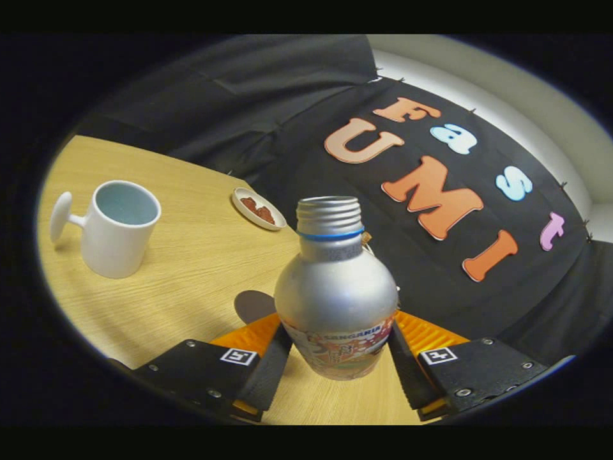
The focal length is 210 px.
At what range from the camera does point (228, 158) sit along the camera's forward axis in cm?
76.1

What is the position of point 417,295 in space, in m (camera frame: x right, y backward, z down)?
(0.410, -0.663, 0.280)

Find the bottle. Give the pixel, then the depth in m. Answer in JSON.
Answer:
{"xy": [336, 287], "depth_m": 0.087}

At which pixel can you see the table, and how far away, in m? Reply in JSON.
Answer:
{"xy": [188, 275], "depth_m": 0.233}

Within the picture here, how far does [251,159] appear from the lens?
80.1 cm

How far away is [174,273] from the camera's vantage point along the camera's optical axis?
216 mm

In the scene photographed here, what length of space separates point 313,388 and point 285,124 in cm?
93.6

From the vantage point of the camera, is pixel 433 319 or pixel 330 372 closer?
pixel 330 372

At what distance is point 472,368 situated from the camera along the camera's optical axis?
43 mm

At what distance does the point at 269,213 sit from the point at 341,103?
651 mm

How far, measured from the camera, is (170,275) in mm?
208

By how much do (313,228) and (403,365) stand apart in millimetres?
94

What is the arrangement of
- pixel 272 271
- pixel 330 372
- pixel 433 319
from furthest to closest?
pixel 433 319
pixel 272 271
pixel 330 372

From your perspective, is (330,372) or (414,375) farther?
(330,372)

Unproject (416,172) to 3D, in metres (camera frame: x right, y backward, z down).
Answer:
(0.405, -0.686, -0.255)

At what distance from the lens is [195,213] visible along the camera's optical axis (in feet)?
1.16

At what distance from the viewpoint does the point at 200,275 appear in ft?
0.82

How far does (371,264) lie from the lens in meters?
0.10

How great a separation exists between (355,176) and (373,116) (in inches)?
13.25
